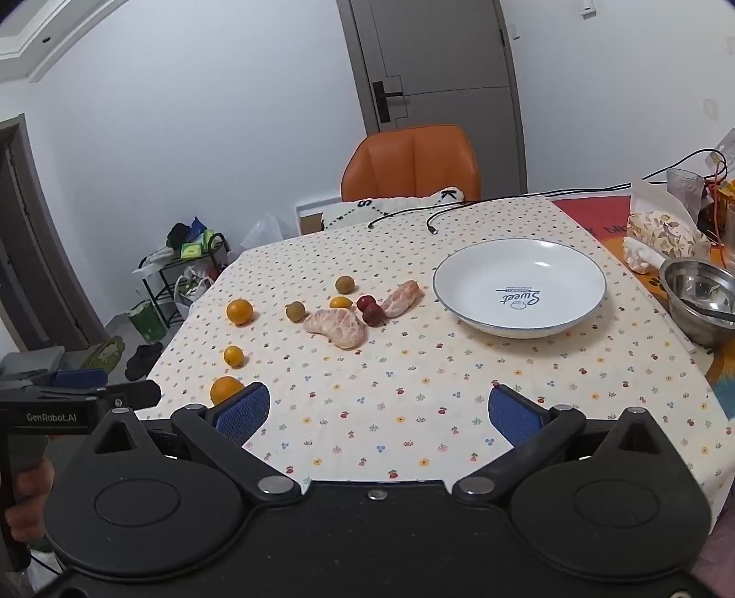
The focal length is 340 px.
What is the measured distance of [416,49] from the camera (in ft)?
4.75

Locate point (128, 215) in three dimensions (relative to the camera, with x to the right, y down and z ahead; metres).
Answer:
(-1.747, -0.619, 1.878)

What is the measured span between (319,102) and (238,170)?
0.62 m

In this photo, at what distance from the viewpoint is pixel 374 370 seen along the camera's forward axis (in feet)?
1.14

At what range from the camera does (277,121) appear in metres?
1.66

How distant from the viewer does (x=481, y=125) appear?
166.8cm

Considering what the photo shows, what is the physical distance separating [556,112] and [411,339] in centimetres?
145.7

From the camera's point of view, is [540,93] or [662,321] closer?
[662,321]

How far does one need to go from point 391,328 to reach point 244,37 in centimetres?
194.7

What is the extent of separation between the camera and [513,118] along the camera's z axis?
1.64 m

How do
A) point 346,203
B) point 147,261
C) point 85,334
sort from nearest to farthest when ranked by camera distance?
point 346,203
point 147,261
point 85,334

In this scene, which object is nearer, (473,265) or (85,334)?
(473,265)

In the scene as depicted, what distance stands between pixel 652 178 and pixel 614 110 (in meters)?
0.29

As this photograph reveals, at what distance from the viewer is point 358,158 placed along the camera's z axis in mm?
1108

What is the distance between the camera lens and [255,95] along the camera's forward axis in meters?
1.56

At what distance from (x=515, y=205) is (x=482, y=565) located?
72.7 cm

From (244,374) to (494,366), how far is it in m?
0.28

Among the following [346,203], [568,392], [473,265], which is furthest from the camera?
[346,203]

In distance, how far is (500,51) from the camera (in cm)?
142.8

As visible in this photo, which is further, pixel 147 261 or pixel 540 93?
pixel 147 261

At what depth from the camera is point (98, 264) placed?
6.730 ft

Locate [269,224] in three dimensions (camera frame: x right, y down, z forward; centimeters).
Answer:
(-58.5, -42.9, 175.3)

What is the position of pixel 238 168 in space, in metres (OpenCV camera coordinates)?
(-0.818, -0.796, 1.786)
